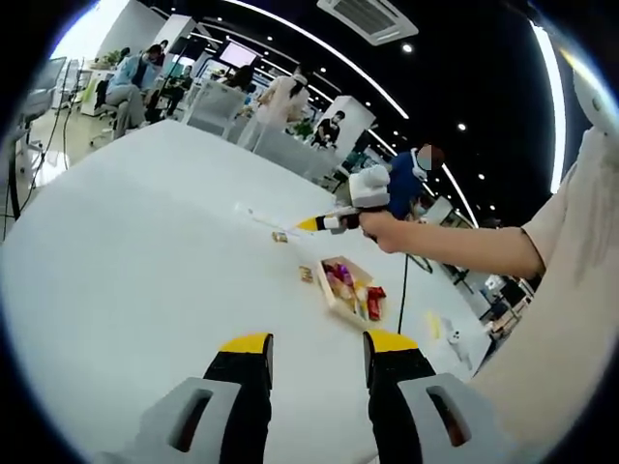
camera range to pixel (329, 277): 16.6 inches
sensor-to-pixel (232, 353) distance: 3.1 inches
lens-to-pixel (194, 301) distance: 9.2 inches
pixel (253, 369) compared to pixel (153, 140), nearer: Pixel (253, 369)
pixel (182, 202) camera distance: 14.3 inches
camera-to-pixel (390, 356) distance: 3.0 inches
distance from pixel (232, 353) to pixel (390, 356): 2.8 inches
